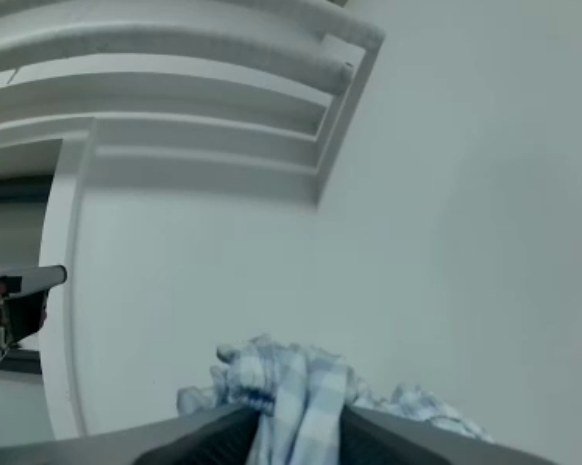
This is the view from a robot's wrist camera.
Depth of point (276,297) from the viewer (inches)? 35.3 in
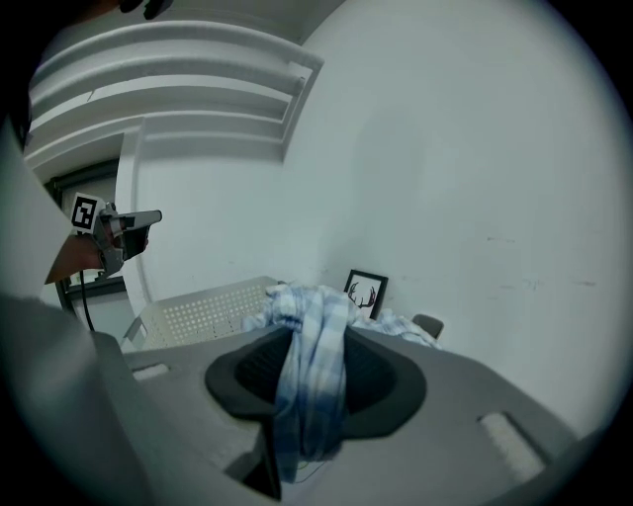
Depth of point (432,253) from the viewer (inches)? 13.7 in
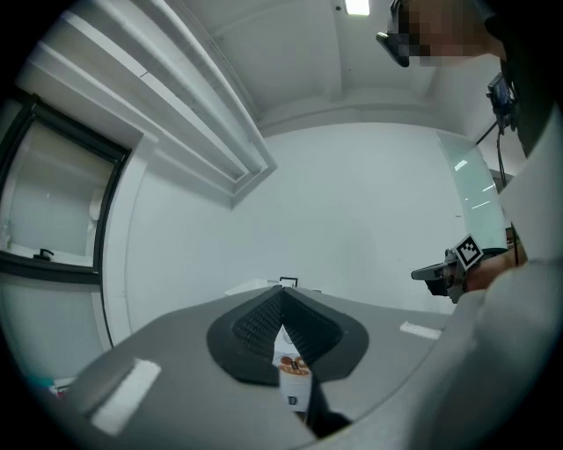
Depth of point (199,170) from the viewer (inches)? 41.0 in
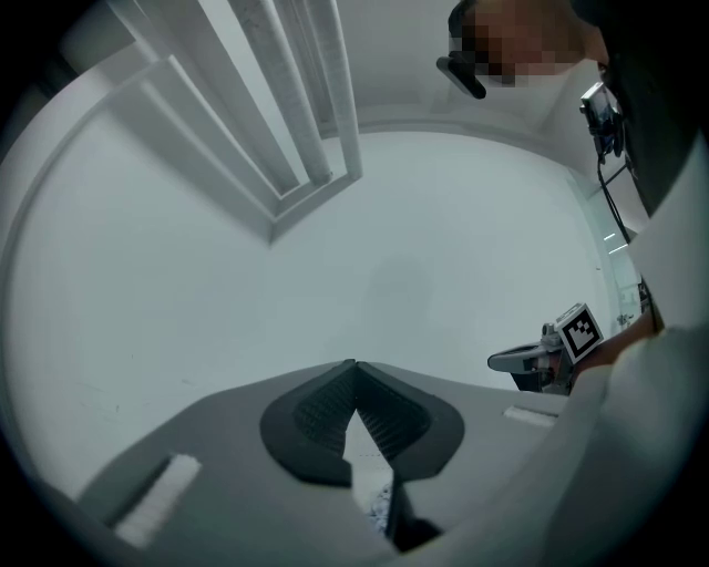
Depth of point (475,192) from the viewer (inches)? 32.4 in
